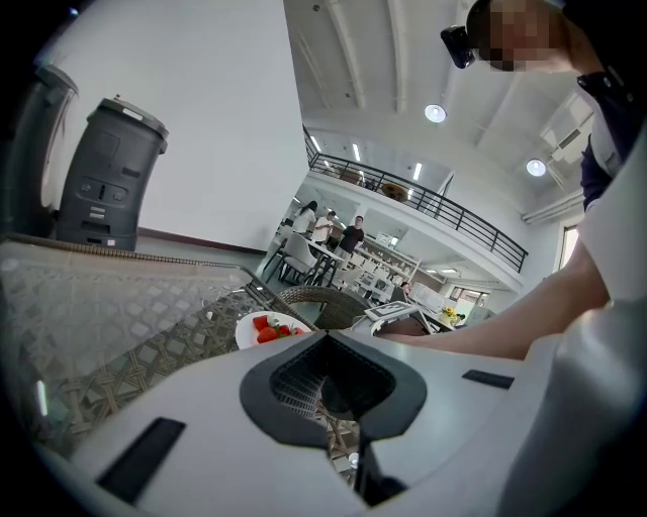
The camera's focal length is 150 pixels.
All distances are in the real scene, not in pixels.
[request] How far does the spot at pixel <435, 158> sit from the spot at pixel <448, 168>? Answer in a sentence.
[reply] The distance is about 0.49 m.
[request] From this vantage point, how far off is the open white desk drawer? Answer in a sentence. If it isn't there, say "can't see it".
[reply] can't see it
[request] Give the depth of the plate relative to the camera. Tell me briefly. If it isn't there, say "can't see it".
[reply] Looks like 0.24 m.
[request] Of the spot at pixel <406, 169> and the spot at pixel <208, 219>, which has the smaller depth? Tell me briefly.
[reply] The spot at pixel <208, 219>, it seems.
